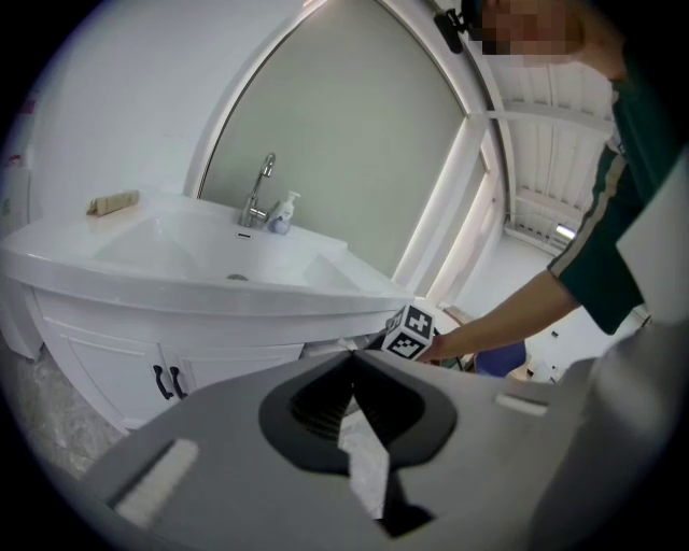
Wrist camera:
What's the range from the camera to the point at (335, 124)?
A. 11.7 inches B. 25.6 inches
B
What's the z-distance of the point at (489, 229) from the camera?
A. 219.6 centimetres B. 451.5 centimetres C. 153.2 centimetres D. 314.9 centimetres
A
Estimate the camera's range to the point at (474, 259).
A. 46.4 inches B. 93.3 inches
B
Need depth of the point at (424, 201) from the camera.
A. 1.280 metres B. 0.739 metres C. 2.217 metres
A
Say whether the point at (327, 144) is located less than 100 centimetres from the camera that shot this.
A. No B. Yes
B
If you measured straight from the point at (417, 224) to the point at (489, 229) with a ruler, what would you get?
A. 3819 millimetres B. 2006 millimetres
B
